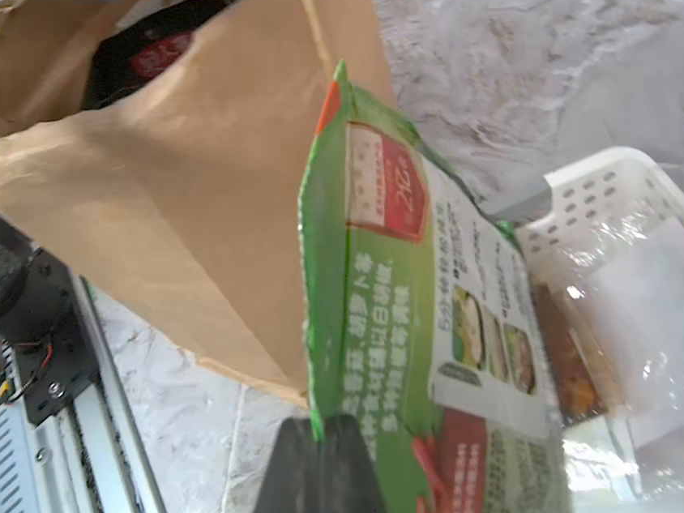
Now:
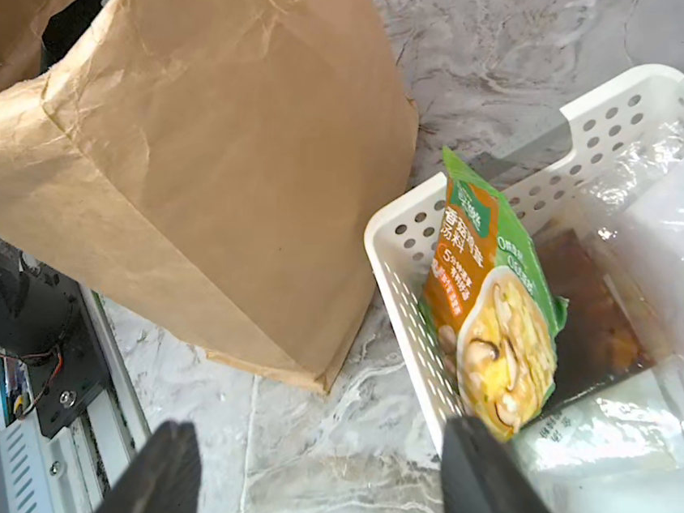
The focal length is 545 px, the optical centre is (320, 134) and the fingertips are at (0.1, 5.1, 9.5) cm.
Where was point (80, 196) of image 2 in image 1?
[124, 215]
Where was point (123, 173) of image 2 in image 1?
[168, 200]
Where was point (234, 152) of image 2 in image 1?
[265, 191]
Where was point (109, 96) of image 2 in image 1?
[170, 136]
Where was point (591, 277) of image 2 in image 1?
[558, 329]
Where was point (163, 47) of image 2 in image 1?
[221, 99]
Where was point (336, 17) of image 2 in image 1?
[361, 76]
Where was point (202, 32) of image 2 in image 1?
[255, 88]
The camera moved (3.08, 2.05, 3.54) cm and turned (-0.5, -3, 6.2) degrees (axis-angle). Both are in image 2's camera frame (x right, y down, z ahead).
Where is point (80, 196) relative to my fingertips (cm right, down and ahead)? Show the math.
Match in image 1: (124, 215)
Lens distortion: small
Without the rotation = (124, 215) rotated by (0.5, 3, -6.2) degrees = (165, 228)
Disparity in x = 165 − 80 = 85 px
Pixels from centre = 165 − 320 = -155 px
Depth = (focal length × move right − pixels from centre × move ahead) / disparity = (545 × 3.08 − (-155) × 3.54) / 85 = (1678.6 − (-548.7)) / 85 = 2227.3 / 85 = 26.2 cm
Right of the camera ≈ -11.6 cm
Down from the camera ≈ 2.8 cm
From the fingertips = (right, down, depth) − fingertips = (-11.6, 2.8, 26.2) − (0.1, 5.1, 9.5) = (-11.7, -2.3, 16.7) cm
Between the fingers? no
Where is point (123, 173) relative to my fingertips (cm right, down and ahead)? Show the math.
Match in image 1: (168, 200)
Lens distortion: small
Without the rotation = (168, 200) rotated by (0.5, 3, -6.2) degrees = (206, 209)
Disparity in x = 206 − 123 = 83 px
Pixels from centre = 206 − 320 = -114 px
Depth = (focal length × move right − pixels from centre × move ahead) / disparity = (545 × 3.08 − (-114) × 3.54) / 83 = (1678.6 − (-403.56)) / 83 = 2082.16 / 83 = 25.1 cm
Right of the camera = (x − centre x) × depth / focal length = (123 − 320) × 25.1 / 545 = -9.1 cm
Down from the camera = (y − centre y) × depth / focal length = (173 − 134) × 25.1 / 545 = 1.8 cm
From the fingertips = (right, down, depth) − fingertips = (-9.1, 1.8, 25.1) − (0.1, 5.1, 9.5) = (-9.2, -3.3, 15.6) cm
Between the fingers? no
